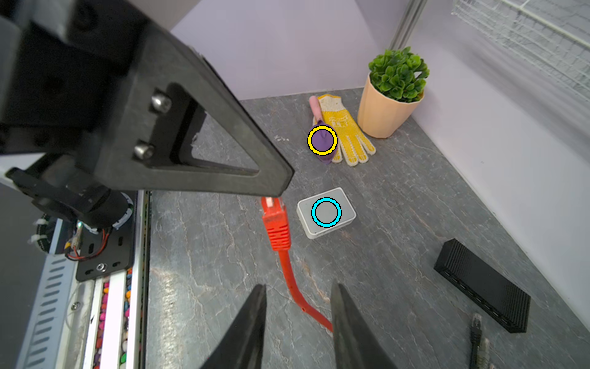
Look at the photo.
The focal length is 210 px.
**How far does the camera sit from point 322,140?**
50.3 centimeters

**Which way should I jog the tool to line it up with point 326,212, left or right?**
right

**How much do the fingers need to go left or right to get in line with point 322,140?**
right 6.4 centimeters

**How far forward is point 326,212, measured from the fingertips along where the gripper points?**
26.9 centimeters

